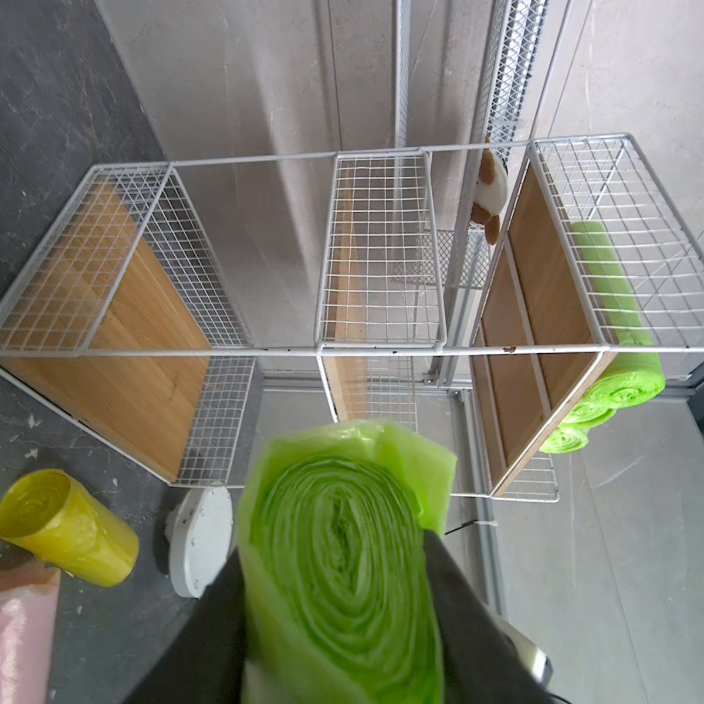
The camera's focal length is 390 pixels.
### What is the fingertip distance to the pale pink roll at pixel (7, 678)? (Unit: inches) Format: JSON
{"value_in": 12.2}

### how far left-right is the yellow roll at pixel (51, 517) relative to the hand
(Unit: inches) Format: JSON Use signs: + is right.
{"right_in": -8.0}

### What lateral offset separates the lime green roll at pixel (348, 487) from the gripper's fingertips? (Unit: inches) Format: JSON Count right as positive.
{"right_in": 0.1}

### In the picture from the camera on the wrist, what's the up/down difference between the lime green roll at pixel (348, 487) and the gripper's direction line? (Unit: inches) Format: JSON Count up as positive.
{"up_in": 0.9}

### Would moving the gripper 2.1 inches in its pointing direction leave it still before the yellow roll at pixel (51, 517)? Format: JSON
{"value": true}

